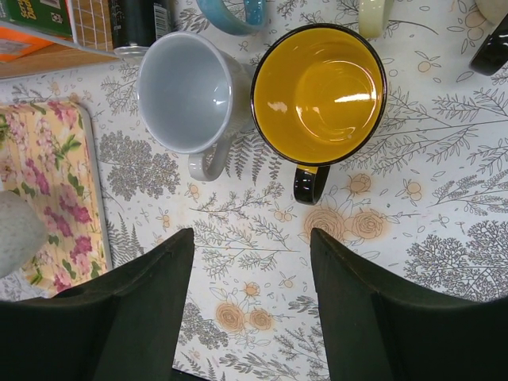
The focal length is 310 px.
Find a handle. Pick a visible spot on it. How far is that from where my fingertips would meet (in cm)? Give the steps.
Where the fingertips would meet: at (251, 234), depth ≈ 14.9 cm
Handle: at (309, 178), depth ≈ 22.1 cm
Ahead = object depth - fingertip depth = 22.1 - 14.9 = 7.2 cm
Right of the fingertips ≈ 4.1 cm
Down from the fingertips ≈ -3.0 cm
Distance = sqrt(ahead^2 + right^2 + down^2) = sqrt(7.2^2 + 4.1^2 + (-3.0)^2) = 8.8 cm
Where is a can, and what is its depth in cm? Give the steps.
Location: (140, 21)
Opposite edges: (111, 28), (171, 28)
Size in pixels = 171 - 111 = 60 px
Real size ≈ 5.4 cm
Depth = focal length * real size / size in pixels = 310 * 5.4 / 60 = 27.9 cm
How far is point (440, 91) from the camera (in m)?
0.241
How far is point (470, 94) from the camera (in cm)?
23.4
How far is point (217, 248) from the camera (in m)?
0.367
